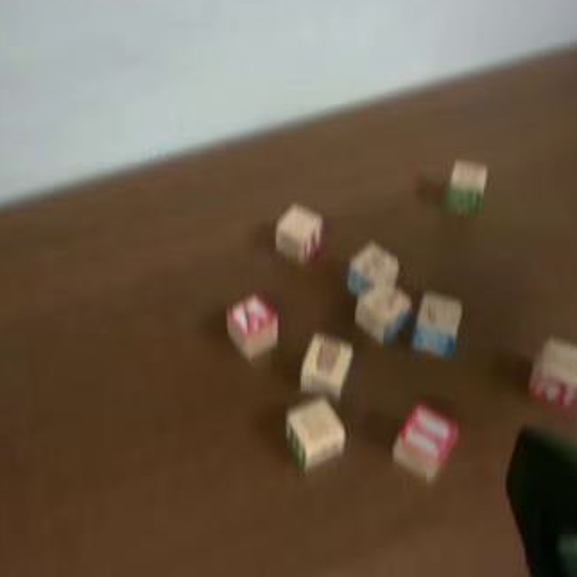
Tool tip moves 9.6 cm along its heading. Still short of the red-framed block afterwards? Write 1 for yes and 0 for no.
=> 1
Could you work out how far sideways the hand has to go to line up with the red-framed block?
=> right by 13.2 cm
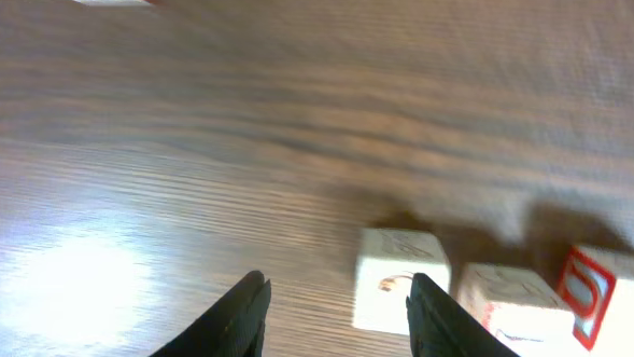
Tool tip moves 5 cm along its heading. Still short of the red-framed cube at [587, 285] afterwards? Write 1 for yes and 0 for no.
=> 0
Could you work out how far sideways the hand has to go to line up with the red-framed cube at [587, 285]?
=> right by 9.5 cm
